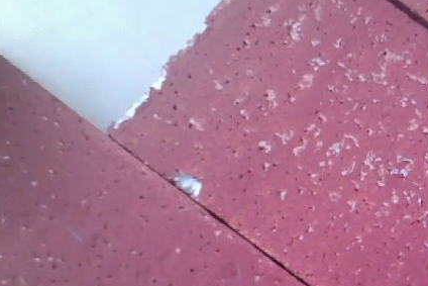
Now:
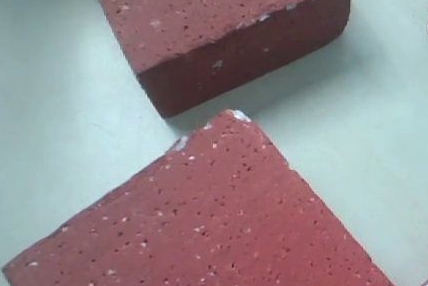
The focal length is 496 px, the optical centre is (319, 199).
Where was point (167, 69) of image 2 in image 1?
out of view
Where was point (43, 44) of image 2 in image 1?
out of view
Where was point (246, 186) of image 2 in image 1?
out of view
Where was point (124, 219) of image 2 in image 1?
out of view
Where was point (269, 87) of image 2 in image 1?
out of view
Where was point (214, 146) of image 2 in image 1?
out of view
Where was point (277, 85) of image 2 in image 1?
out of view
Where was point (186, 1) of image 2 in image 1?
out of view
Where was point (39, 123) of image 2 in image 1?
out of view
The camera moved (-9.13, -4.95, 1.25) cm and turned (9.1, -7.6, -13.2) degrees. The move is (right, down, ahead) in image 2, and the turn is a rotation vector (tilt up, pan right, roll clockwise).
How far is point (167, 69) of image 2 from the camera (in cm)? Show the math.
Same point in image 1: out of view, so can't triangulate
Depth by eye ~ 24.3 cm
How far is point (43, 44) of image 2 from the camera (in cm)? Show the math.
Same point in image 1: out of view, so can't triangulate
Depth by eye ~ 29.6 cm
